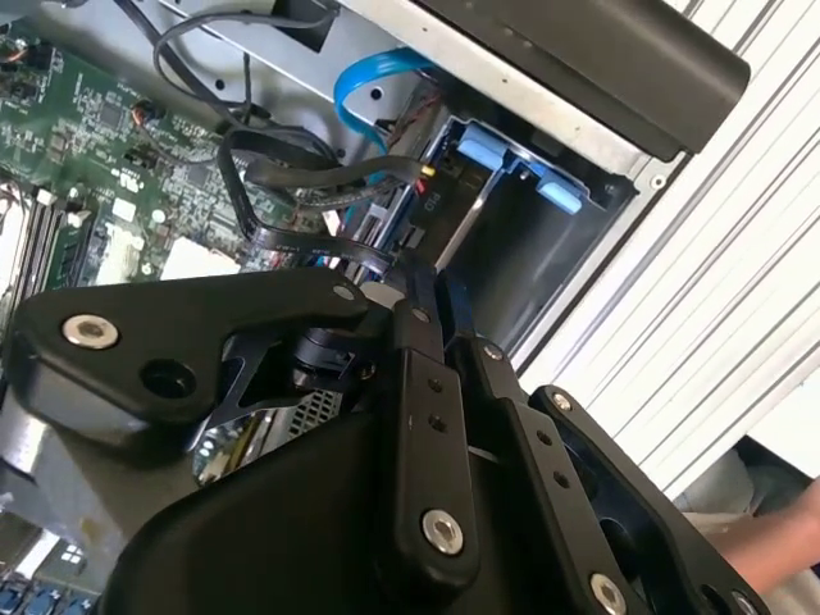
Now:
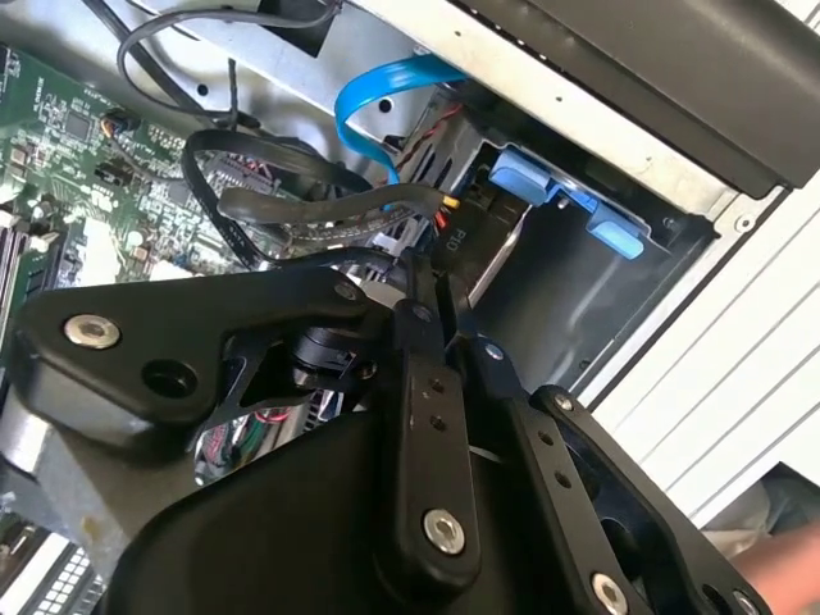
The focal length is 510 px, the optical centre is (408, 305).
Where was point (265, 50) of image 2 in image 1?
[277, 47]
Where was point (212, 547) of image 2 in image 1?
on the gripper
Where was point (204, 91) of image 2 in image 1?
[221, 85]
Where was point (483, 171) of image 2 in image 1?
[454, 144]
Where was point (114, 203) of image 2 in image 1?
[140, 184]
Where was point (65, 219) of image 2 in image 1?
[97, 199]
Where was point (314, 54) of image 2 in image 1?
[317, 50]
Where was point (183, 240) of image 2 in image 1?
[201, 218]
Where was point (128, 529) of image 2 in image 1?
on the gripper
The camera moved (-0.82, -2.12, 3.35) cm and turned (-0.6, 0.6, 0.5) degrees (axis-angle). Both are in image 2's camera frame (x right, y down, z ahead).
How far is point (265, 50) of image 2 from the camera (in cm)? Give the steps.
In image 1: (277, 47)
Lens distortion: small
Corrected for the turn = (277, 47) rotated by (0.6, -0.6, -0.5) degrees = (268, 41)
Parallax in y = 41 − 50 = -9 px, too small to triangulate
Depth ≈ 17.7 cm
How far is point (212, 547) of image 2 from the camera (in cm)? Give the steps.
In image 1: it moves with the camera, so can't triangulate
Depth ≈ 5.8 cm
